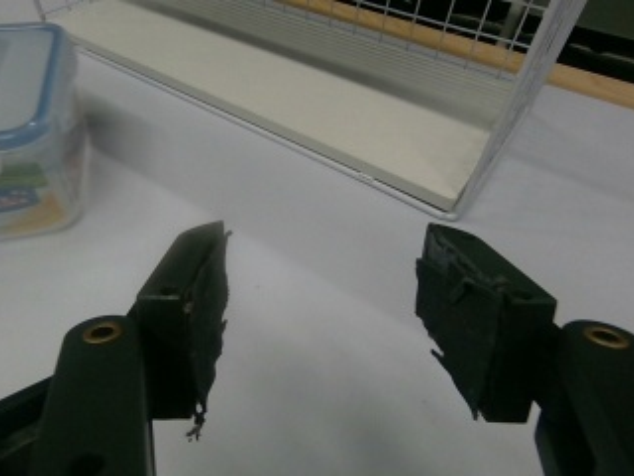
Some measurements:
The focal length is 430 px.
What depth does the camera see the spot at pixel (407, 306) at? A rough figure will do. Roughly 9 in from the viewpoint.
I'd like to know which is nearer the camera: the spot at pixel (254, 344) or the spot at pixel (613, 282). Looks like the spot at pixel (254, 344).
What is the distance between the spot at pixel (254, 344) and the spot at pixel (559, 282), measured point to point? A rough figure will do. ~6 in
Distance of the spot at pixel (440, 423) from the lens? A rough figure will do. The spot at pixel (440, 423) sits about 7 in away.
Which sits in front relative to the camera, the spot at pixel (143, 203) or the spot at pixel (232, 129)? That's the spot at pixel (143, 203).
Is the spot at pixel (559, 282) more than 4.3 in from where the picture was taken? yep
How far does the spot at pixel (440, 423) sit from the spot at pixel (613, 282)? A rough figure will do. Somewhere around 5 in.
